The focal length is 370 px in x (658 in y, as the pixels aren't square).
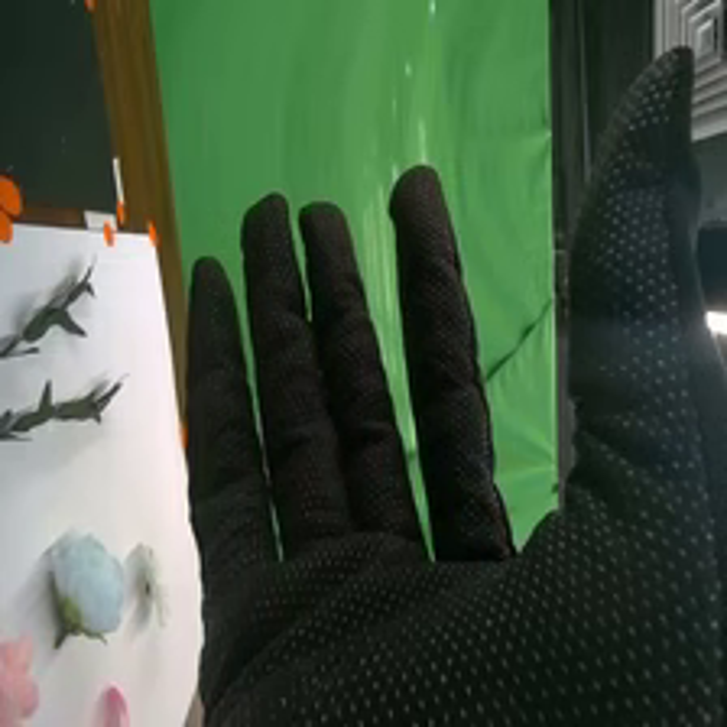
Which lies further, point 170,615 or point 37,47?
point 170,615

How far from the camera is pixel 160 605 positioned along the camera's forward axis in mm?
371

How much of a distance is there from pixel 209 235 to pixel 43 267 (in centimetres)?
26.3

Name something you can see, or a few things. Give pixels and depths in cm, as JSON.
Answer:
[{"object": "pale blue flower", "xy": [86, 585], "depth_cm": 25.3}]

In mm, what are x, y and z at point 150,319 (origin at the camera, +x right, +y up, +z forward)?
(-239, 26, 403)

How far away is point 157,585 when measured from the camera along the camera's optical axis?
1.214ft

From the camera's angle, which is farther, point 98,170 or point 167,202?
point 167,202

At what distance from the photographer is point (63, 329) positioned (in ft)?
0.899

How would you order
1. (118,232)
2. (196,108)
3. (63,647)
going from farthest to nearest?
(196,108)
(118,232)
(63,647)

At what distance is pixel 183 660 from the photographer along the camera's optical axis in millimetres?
410

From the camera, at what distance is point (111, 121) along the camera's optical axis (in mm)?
362

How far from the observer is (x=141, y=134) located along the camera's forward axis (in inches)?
16.43

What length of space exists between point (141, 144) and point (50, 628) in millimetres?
299

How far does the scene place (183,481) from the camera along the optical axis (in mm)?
449

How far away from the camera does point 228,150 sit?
1.680 feet

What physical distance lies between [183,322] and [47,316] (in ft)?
0.747

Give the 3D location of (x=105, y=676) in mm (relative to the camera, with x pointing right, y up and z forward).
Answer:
(-206, -140, 287)

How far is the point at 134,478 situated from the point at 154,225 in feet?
0.577
